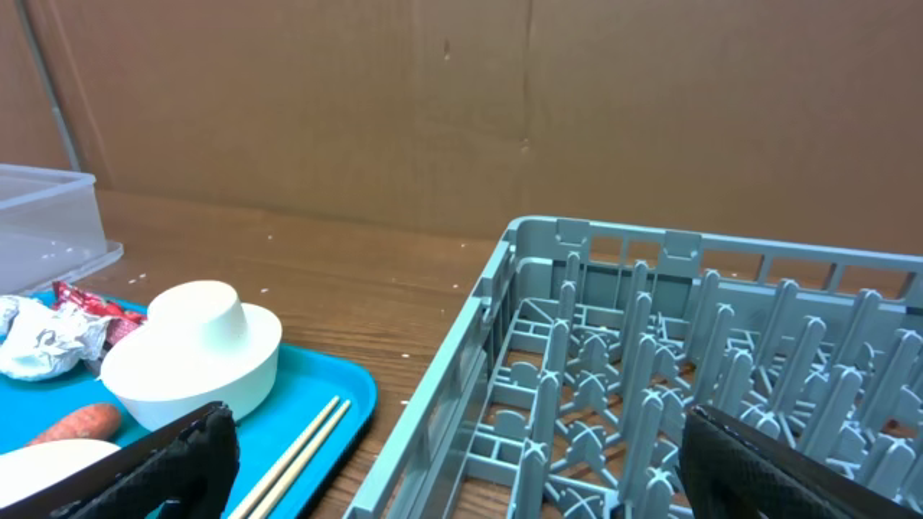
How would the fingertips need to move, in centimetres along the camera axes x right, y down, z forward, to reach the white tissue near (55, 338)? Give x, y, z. (-31.9, 2.9, 27.3)
